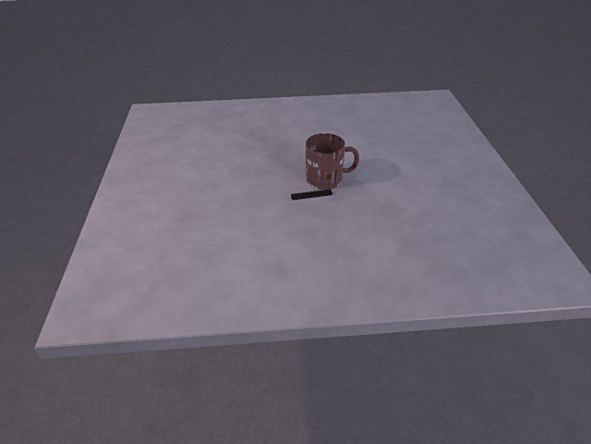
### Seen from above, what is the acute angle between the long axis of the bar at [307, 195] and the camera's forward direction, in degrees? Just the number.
80

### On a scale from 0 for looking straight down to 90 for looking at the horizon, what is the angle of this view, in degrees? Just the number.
50

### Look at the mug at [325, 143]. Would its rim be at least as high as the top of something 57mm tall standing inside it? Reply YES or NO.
YES.

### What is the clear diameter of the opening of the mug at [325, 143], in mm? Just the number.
76

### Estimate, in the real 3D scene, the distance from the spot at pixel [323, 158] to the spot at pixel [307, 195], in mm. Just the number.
81

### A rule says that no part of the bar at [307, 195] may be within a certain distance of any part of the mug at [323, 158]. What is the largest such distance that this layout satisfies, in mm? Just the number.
7

